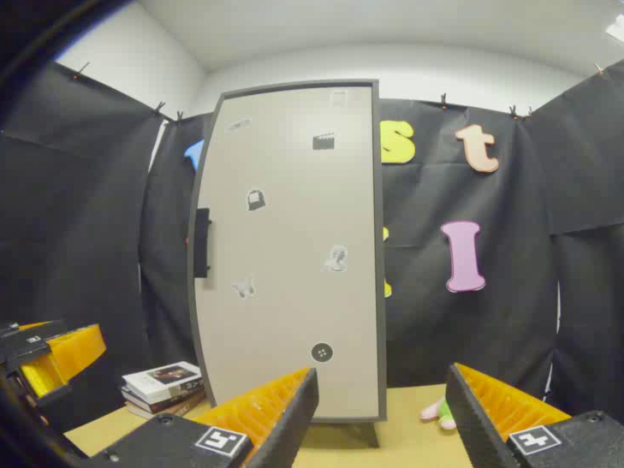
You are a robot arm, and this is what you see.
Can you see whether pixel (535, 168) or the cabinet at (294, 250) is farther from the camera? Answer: Pixel (535, 168).
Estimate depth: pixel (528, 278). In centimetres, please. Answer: 85.6 centimetres.
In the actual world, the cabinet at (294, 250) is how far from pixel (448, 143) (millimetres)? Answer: 996 millimetres.
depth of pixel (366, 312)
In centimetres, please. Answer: 47.7 centimetres.
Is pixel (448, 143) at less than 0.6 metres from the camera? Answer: Nope.
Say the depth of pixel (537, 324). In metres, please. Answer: 0.807 metres.
